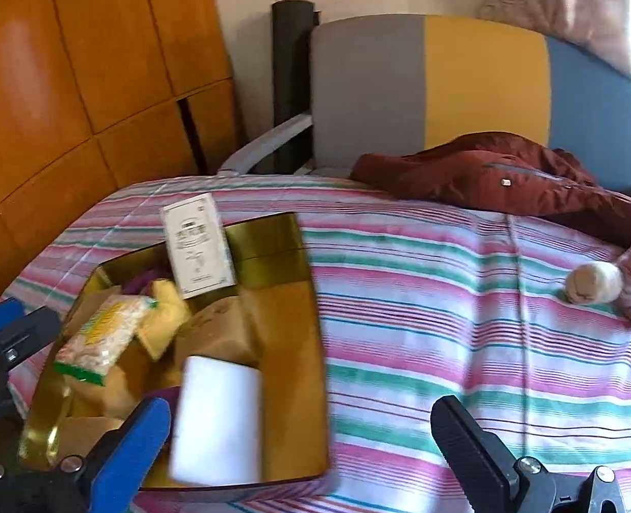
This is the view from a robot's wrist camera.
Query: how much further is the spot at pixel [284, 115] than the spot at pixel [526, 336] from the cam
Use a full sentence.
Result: The range offset of the spot at pixel [284, 115] beyond the spot at pixel [526, 336] is 86.3 cm.
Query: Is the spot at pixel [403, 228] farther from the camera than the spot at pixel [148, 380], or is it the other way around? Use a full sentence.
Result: Comparing the spot at pixel [403, 228] with the spot at pixel [148, 380], the object at greater depth is the spot at pixel [403, 228].
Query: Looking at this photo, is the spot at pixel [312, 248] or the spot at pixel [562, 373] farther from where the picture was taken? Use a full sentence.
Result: Given the spot at pixel [312, 248] and the spot at pixel [562, 373], the farther one from the lens is the spot at pixel [312, 248].
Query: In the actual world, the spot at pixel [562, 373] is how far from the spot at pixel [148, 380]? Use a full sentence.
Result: Taking depth into account, the spot at pixel [562, 373] and the spot at pixel [148, 380] are 38.0 cm apart.
